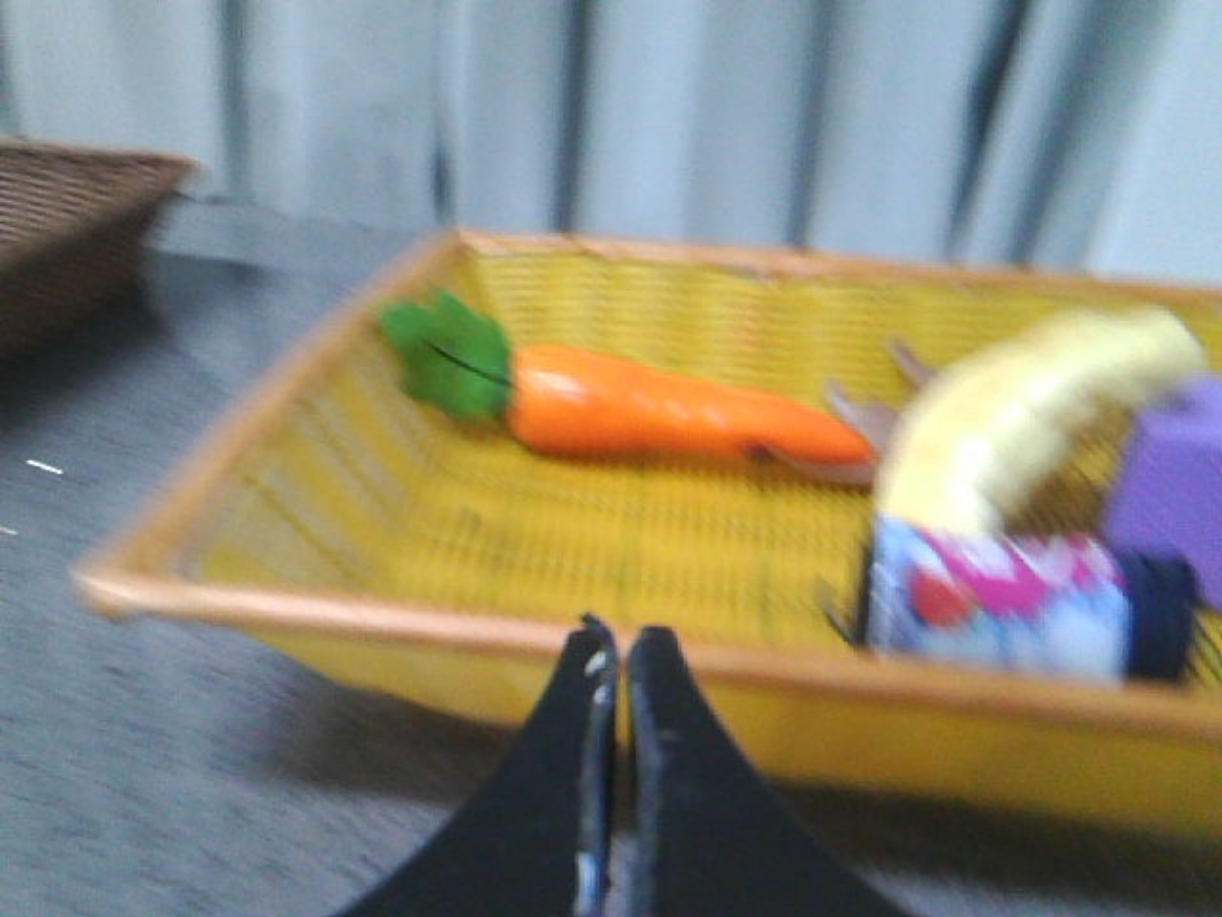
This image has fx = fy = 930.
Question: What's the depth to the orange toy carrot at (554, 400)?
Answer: About 358 mm

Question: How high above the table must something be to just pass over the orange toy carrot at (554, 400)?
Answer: About 58 mm

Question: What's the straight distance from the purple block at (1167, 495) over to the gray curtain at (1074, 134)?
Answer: About 359 mm

